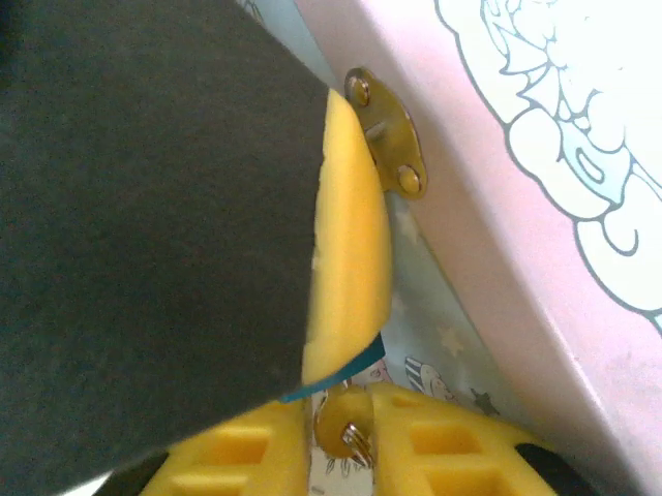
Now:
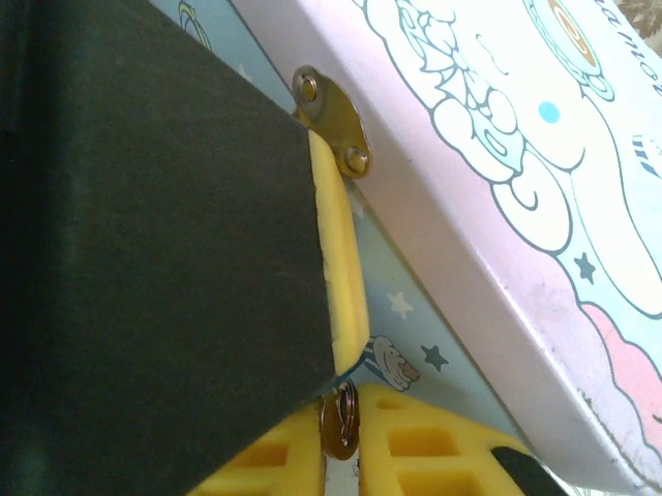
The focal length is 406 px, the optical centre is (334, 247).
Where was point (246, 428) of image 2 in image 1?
on the gripper
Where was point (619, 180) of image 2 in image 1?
out of view
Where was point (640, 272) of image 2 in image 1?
out of view
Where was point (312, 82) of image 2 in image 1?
moved
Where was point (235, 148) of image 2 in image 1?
moved
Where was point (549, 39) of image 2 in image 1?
out of view
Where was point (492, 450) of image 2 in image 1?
on the gripper
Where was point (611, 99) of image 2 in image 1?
out of view
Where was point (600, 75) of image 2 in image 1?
out of view
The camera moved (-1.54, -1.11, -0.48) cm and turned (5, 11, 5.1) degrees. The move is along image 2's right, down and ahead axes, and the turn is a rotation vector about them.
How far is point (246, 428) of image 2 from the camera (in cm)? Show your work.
Same point in image 1: it moves with the camera, so can't triangulate
Estimated depth: about 4.0 cm
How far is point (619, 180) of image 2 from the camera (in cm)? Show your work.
Same point in image 1: out of view, so can't triangulate
Estimated depth: about 9.2 cm
